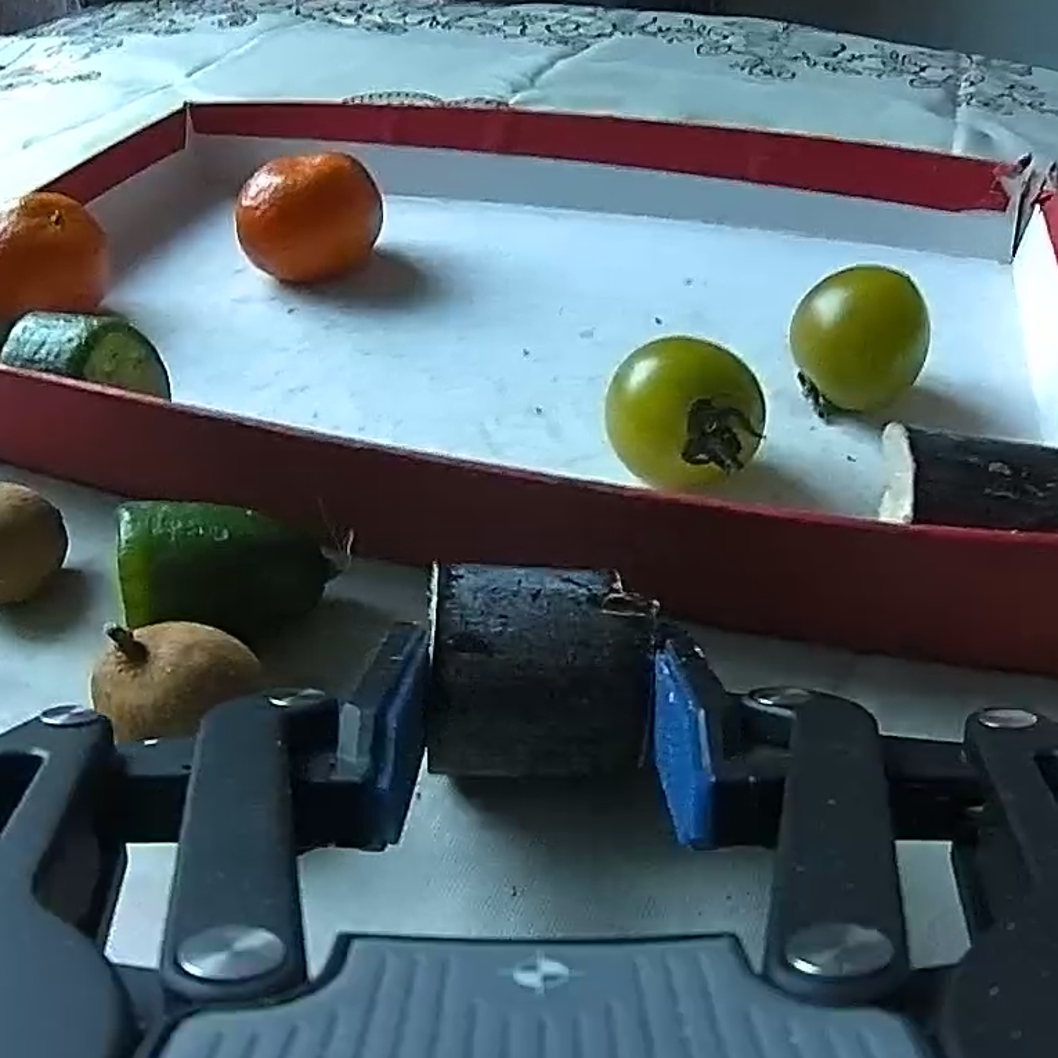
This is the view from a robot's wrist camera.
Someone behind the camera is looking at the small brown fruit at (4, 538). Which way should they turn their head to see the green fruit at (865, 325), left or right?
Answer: Right.
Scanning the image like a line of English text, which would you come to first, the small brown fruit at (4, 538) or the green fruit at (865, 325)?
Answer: The small brown fruit.
